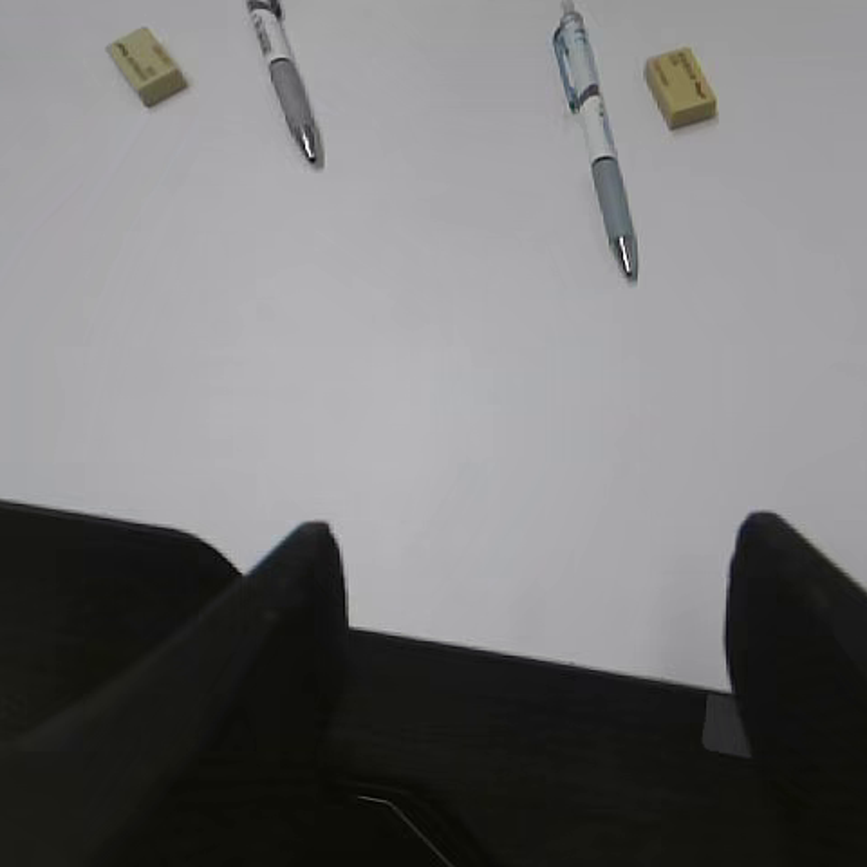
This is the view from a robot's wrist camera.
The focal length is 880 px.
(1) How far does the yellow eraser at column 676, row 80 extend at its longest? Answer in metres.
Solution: Estimated 0.034 m.
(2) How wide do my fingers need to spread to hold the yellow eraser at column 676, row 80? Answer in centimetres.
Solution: About 2.3 cm, judging by the image.
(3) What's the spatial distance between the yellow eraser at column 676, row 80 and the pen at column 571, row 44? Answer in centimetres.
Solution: ~5.1 cm
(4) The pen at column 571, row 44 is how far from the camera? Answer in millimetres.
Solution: The pen at column 571, row 44 sits about 397 mm away.
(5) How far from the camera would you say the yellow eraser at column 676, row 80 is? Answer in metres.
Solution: Estimated at 0.384 m.
